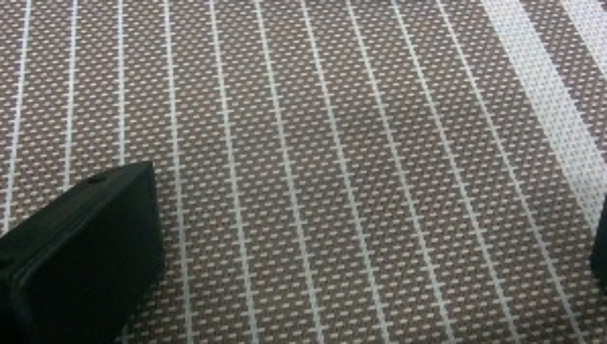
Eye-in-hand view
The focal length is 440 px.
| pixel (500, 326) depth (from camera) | 88 mm |
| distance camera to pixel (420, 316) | 90 mm |
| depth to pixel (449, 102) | 110 mm |
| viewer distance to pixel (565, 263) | 92 mm |
